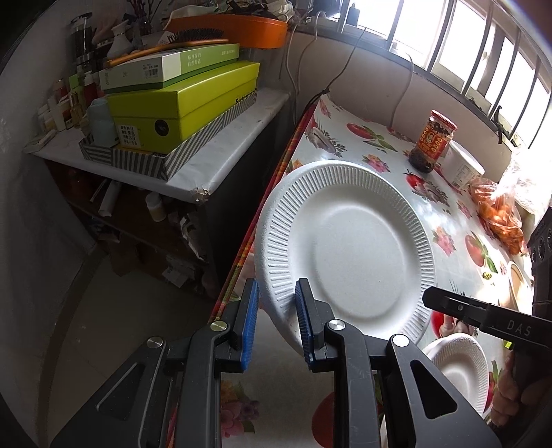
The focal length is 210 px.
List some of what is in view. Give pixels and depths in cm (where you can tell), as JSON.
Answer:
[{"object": "red sauce jar", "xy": [431, 141], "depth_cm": 31.4}, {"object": "white tub", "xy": [462, 165]}, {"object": "white ribbed paper plate", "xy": [348, 248], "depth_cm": 15.7}]

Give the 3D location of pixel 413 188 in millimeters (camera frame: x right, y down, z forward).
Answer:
(246, -77, 314)

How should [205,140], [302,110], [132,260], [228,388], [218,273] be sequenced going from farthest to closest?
[132,260]
[302,110]
[218,273]
[205,140]
[228,388]

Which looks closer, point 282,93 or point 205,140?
point 205,140

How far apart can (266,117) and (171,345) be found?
0.424 metres

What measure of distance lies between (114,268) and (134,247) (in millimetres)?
180

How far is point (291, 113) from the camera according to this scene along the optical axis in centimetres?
56.6

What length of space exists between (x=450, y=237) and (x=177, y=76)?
47.1 cm

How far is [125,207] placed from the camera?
52.4cm

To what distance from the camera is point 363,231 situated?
0.167 m

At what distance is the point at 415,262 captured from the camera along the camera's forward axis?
16.5 centimetres

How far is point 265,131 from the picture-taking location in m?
0.429

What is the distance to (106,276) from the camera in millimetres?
747

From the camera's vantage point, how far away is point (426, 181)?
34.7 cm

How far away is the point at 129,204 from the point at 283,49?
626 millimetres

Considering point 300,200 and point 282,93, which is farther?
point 282,93

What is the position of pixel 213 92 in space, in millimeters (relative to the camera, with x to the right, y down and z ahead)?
(-88, -199, 247)

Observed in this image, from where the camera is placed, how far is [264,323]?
15.9 centimetres
